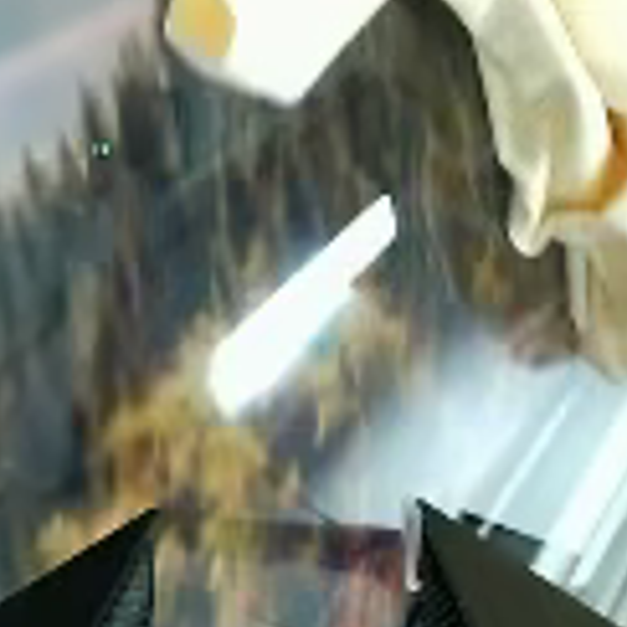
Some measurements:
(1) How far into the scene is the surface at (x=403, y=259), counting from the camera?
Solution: 15.7 inches.
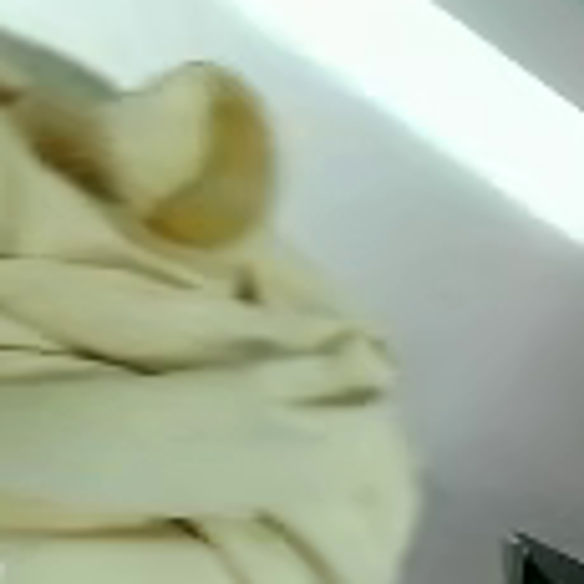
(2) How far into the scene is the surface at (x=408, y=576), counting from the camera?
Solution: 14.3 inches.
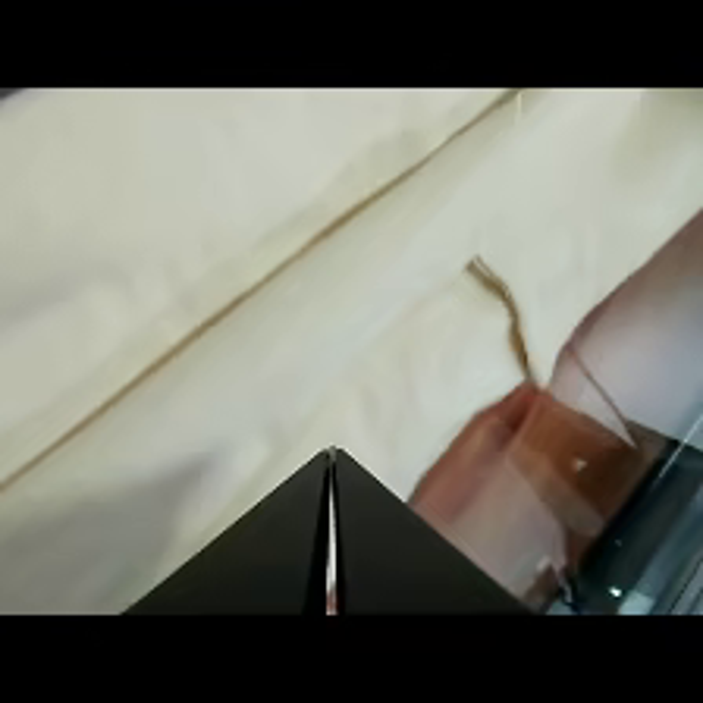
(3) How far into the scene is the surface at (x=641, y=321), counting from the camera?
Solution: 18.9 inches.
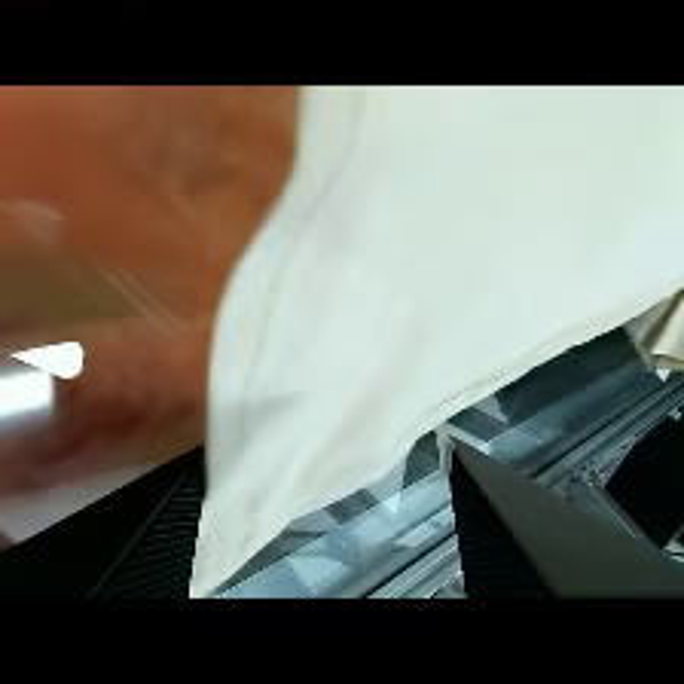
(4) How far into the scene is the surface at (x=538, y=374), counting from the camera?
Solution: 14.4 inches.
